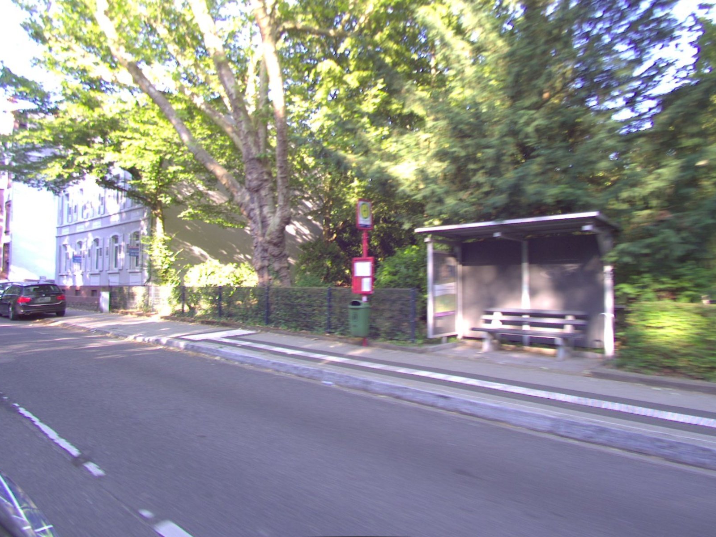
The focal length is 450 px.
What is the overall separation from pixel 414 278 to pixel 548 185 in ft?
17.7

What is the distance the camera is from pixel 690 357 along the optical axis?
603 cm

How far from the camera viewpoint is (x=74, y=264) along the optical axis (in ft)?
94.6

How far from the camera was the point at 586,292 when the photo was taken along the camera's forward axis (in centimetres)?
806

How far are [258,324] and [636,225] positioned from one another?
932 centimetres

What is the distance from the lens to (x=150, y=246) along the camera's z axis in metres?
20.1

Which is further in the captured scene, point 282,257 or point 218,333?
point 282,257

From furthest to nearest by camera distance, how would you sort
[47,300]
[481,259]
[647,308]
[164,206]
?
1. [164,206]
2. [47,300]
3. [481,259]
4. [647,308]

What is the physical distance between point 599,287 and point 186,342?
874 centimetres

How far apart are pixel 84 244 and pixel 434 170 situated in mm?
26346

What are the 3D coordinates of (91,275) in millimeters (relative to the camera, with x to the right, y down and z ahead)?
(-15999, 401, 26971)

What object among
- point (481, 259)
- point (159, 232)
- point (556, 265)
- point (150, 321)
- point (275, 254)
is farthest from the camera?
point (159, 232)

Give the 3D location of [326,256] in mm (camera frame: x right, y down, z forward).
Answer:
(-1414, -547, 20218)

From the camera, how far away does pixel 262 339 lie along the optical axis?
10.7m

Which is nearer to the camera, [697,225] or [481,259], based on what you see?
[697,225]

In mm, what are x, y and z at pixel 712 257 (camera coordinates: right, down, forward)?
(5516, -175, 6911)

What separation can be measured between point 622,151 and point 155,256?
1830cm

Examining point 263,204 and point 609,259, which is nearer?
point 609,259

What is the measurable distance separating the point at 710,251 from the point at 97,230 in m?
28.9

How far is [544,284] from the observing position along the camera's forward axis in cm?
856

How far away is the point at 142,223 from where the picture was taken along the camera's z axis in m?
23.0

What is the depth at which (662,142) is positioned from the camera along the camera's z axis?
7.26 metres

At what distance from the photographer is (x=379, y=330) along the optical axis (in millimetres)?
10087
